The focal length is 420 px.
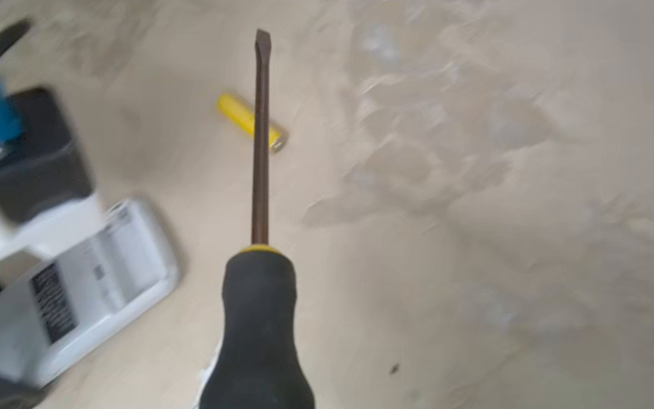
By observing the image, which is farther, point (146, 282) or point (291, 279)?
point (146, 282)

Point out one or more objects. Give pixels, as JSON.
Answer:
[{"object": "screwdriver", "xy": [261, 318]}]

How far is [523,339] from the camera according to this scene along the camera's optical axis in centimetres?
18.3

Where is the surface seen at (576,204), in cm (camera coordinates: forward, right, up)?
(19.9, 10.1, -0.1)

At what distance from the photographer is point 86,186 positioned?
0.133m

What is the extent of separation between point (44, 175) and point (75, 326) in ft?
0.307

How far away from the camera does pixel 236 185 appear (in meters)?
0.216

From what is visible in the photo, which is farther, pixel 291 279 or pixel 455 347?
pixel 455 347

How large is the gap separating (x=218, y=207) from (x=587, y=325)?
0.542 ft

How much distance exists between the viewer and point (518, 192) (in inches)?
7.97

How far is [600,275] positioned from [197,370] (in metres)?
0.174

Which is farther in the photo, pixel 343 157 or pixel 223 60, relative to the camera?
pixel 223 60

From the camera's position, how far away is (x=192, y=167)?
0.730ft

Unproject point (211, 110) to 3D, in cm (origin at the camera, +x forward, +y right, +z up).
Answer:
(23.2, -6.6, 4.9)

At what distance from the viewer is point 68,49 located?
0.259 meters

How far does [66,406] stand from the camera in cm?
18.9

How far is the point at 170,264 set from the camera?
0.199 m

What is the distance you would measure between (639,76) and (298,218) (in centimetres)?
15.8
